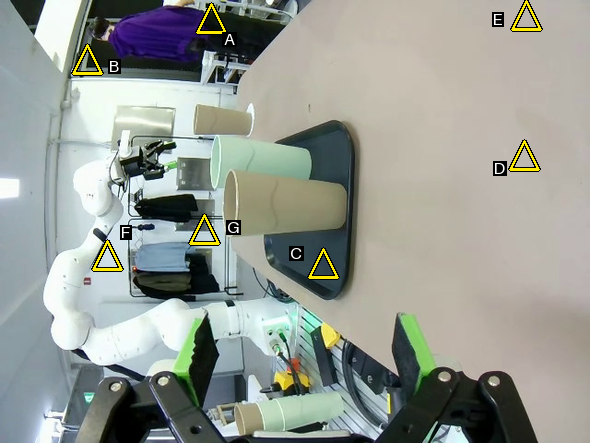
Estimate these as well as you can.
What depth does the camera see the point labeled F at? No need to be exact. about 3.8 m
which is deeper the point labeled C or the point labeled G the point labeled G
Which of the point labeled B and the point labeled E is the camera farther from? the point labeled B
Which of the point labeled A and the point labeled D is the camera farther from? the point labeled A
